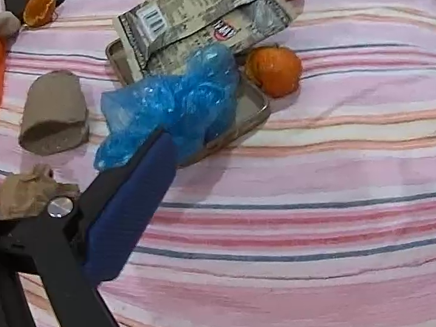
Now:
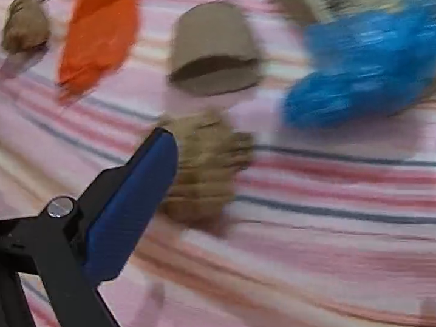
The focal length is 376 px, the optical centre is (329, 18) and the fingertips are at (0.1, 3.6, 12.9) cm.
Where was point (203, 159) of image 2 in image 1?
[28, 206]
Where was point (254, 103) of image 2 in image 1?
[83, 158]
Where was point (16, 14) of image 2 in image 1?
out of view
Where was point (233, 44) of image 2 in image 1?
[63, 109]
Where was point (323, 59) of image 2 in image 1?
[118, 120]
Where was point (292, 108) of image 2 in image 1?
[99, 163]
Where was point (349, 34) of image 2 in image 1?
[135, 98]
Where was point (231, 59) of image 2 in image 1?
[60, 123]
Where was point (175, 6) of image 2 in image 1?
[34, 75]
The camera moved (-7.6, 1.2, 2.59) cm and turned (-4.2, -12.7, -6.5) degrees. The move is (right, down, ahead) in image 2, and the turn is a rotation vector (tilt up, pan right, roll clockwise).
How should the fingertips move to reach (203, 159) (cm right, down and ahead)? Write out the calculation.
Match in image 1: (28, 206)
Lens distortion: too large to triangulate
Depth by eye ~ 13.0 cm
Right of the camera ~ -4.8 cm
Down from the camera ~ 5.3 cm
From the fingertips = (right, down, depth) - fingertips = (-4.8, 5.3, 13.0) - (0.1, 3.6, 12.9) = (-4.9, 1.7, 0.1) cm
Between the fingers? maybe
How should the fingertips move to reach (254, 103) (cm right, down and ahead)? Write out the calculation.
Match in image 1: (83, 158)
Lens distortion: too large to triangulate
Depth by eye ~ 19.7 cm
Right of the camera ~ -4.1 cm
Down from the camera ~ 4.6 cm
From the fingertips = (right, down, depth) - fingertips = (-4.1, 4.6, 19.7) - (0.1, 3.6, 12.9) = (-4.2, 1.0, 6.8) cm
Between the fingers? no
